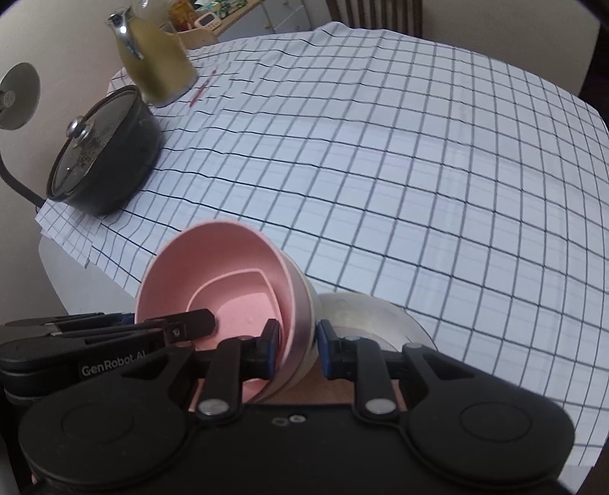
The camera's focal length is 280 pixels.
The straight-line distance between the surface at (238,137) and the surface at (360,92) is 216 millimeters.
The distance between the lens and the surface at (445,93) is 356 millimeters.
The surface at (194,201) and the surface at (75,338) differ in depth, and the closer of them is the surface at (75,338).
In the depth comparison of the surface at (187,134) and the surface at (360,92), the closer one is the surface at (360,92).
In this image, the depth of the surface at (397,51) is roughly 420 millimeters.
